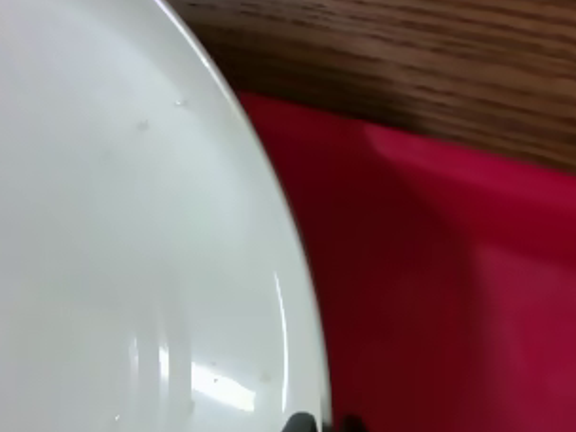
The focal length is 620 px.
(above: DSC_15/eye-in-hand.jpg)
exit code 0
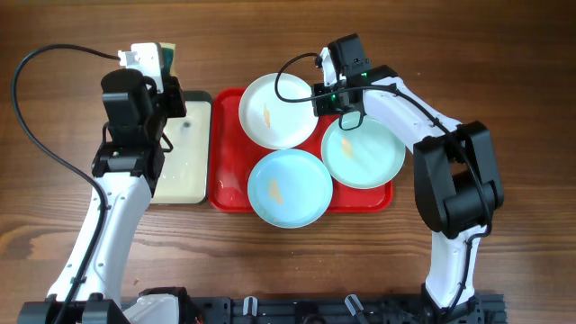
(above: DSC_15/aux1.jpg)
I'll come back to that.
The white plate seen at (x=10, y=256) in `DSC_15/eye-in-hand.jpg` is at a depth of 138 millimeters.
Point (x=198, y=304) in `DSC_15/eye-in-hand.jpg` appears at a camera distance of 121 millimeters.
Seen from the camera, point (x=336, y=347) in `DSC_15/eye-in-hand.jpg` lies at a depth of 126 millimeters.
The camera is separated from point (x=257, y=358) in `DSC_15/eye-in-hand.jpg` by 115 millimeters.
